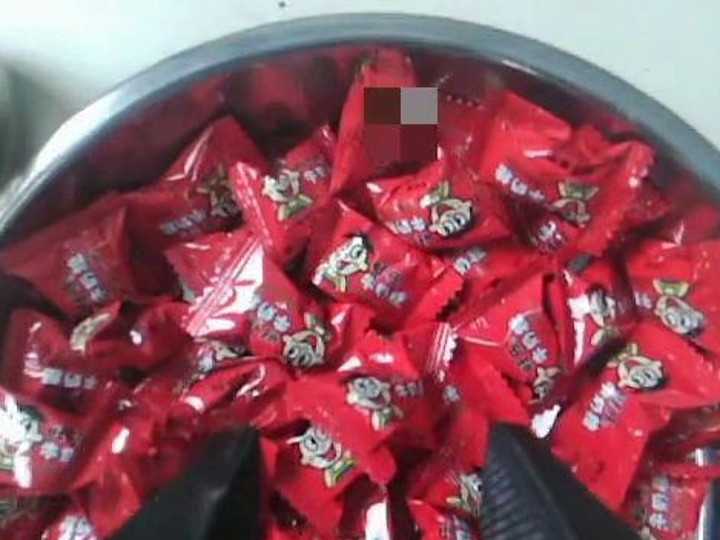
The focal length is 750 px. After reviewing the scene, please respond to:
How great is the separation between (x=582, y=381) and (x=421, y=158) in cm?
7.3

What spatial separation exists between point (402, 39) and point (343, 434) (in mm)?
98

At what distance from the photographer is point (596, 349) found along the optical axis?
0.19 meters

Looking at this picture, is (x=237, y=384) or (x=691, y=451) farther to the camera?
(x=691, y=451)

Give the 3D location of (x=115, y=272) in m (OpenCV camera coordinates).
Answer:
(-0.063, 0.001, 0.198)

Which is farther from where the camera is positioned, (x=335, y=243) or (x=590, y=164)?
(x=335, y=243)

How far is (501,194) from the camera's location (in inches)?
7.65

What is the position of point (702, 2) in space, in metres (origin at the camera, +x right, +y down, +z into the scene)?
(0.102, -0.079, 0.225)

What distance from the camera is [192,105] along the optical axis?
0.20 m

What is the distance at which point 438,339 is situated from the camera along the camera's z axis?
0.20m

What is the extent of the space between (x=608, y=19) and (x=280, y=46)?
102 millimetres

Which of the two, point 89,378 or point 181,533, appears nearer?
point 181,533

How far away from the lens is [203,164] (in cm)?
20.3

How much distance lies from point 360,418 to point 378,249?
4.7 centimetres

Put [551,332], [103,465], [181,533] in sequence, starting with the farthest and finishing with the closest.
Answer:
[551,332] → [103,465] → [181,533]

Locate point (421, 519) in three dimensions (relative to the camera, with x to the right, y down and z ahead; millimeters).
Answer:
(15, 63, 190)

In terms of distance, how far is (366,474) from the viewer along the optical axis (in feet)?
0.62

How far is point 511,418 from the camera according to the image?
0.646 feet

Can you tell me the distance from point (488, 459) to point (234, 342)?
99mm

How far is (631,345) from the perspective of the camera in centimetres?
19.7

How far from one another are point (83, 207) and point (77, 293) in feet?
0.07

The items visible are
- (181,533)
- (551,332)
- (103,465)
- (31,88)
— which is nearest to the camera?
(181,533)

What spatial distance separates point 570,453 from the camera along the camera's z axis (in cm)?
19.4
